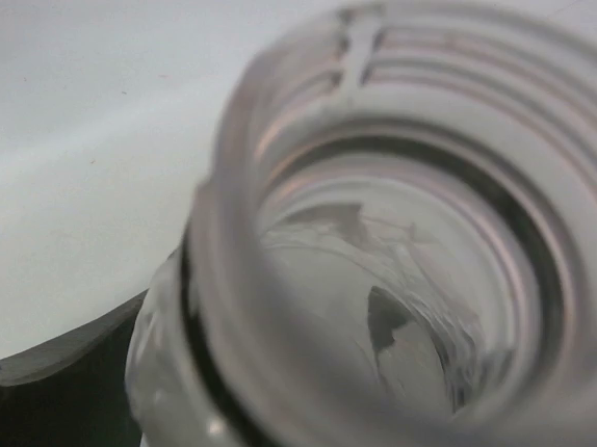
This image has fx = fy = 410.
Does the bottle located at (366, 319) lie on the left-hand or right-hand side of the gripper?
right
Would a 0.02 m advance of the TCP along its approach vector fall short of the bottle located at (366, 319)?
No
